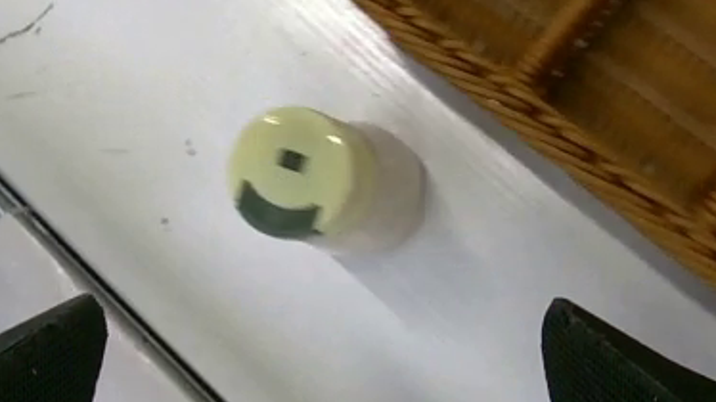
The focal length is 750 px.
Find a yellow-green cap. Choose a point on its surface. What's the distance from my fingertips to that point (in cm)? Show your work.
Where the fingertips would meet: at (320, 313), depth: about 14.9 cm
Yellow-green cap: at (301, 165), depth: about 26.2 cm
Forward = object depth - fingertip depth = 26.2 - 14.9 = 11.3 cm
Right of the fingertips: about -1.1 cm
Down from the fingertips: about -3.7 cm
Total distance = sqrt(forward^2 + right^2 + down^2) = sqrt(11.3^2 + (-1.1)^2 + (-3.7)^2) = 11.9 cm
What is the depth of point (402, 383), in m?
0.357
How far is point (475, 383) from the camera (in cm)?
34.8
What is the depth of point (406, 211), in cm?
33.2
